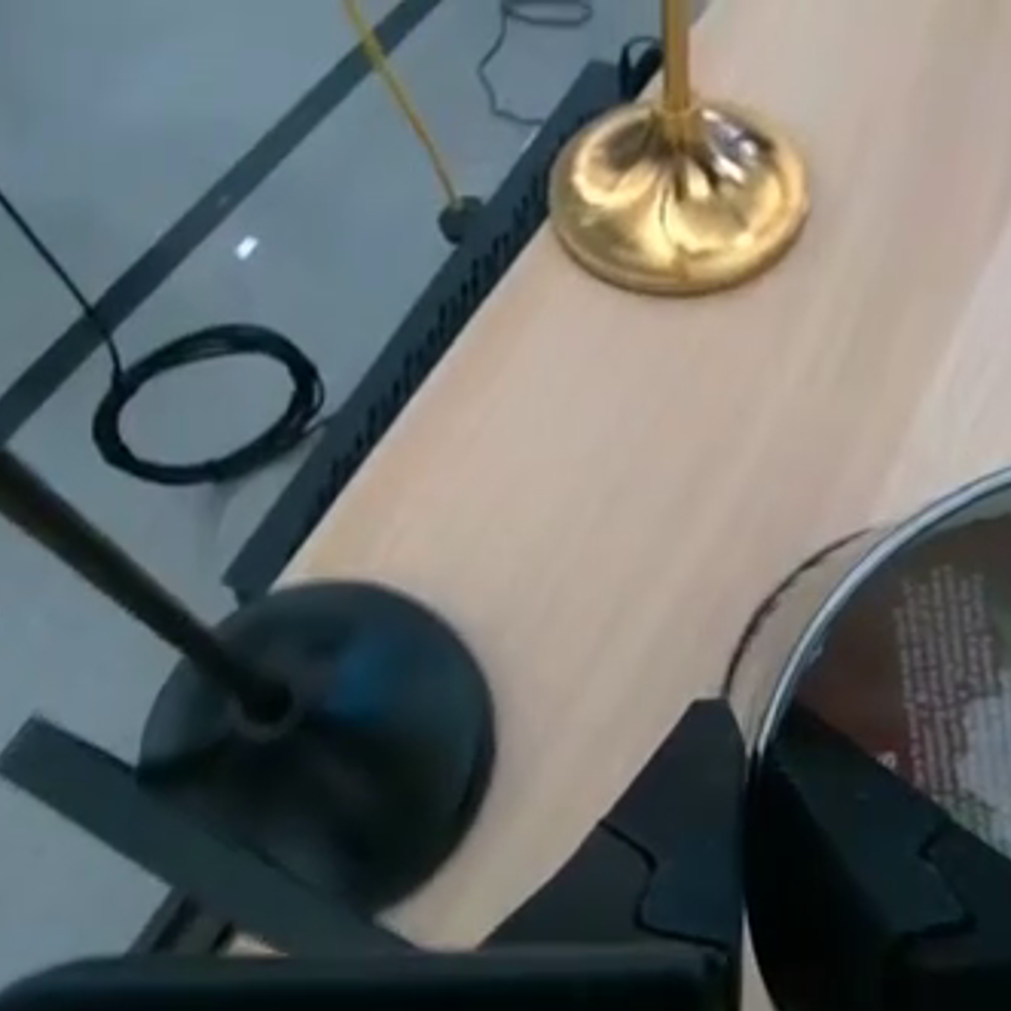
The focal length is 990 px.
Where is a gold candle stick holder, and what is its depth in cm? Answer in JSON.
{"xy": [679, 200], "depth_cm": 23.1}
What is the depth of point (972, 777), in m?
0.120
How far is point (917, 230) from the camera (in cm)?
23.7
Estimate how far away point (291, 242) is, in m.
1.614
